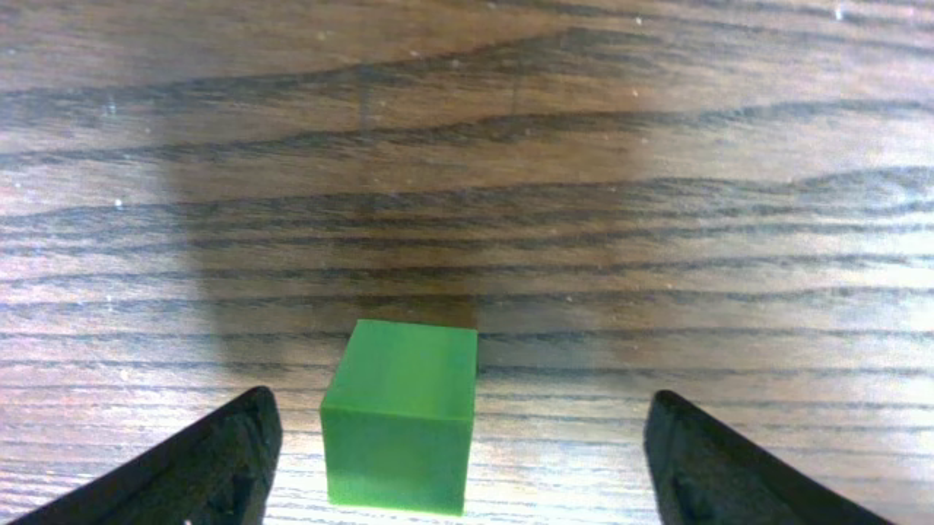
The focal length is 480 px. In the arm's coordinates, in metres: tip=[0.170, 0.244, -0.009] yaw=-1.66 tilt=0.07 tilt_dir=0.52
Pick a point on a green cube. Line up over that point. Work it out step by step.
Green cube: at (400, 416)
Spot straight below the gripper: (466, 414)
Error right in the picture ~ -0.010 m
Error up in the picture ~ 0.014 m
Picture right, in the arm's axes = (cos(yaw), sin(yaw)) = (cos(-1.66), sin(-1.66)) = (-0.089, -0.996)
Picture up, in the arm's axes = (-sin(yaw), cos(yaw)) = (0.996, -0.089)
Move = error right * picture right + error up * picture up = -0.010 * (-0.089, -0.996) + 0.014 * (0.996, -0.089) = (0.015, 0.009) m
New position = tip + move = (0.170, 0.244) + (0.015, 0.009) = (0.185, 0.253) m
Distance to move = sqrt(0.015**2 + 0.009**2) = 0.017 m
Lined up before the move (within 0.02 m)? 0.017 < 0.02, so yes
